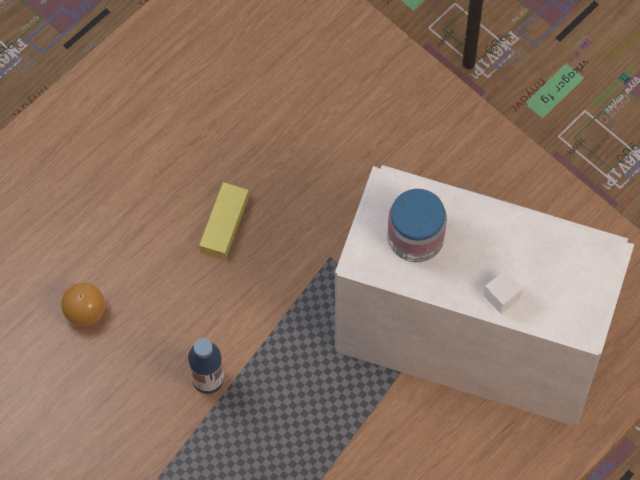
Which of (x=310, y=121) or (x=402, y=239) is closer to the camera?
(x=402, y=239)

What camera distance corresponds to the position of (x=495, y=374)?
11.547 ft

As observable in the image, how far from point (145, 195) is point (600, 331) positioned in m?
0.901

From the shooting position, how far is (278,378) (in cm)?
365.2

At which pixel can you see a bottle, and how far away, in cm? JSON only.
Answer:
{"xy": [206, 366], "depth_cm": 353.7}

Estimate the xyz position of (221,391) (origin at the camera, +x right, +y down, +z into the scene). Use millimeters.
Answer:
(-166, 255, 3645)

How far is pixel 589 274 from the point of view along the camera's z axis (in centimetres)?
335.5

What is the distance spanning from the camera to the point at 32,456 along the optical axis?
3602mm

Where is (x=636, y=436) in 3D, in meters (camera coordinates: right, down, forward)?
(0.633, 0.393, 4.327)

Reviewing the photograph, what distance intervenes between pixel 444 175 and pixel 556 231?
0.456m

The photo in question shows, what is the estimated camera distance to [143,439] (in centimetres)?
361.3

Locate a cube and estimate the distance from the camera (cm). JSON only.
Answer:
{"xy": [503, 292], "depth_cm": 330.0}

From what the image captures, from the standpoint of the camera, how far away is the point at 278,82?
387.7 centimetres

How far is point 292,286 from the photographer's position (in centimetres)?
372.0

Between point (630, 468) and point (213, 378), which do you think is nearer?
point (213, 378)

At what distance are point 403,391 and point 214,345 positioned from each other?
1.103 ft

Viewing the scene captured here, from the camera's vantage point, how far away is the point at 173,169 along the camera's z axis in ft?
12.499

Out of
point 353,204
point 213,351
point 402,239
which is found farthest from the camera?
point 353,204

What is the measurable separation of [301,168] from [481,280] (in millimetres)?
570
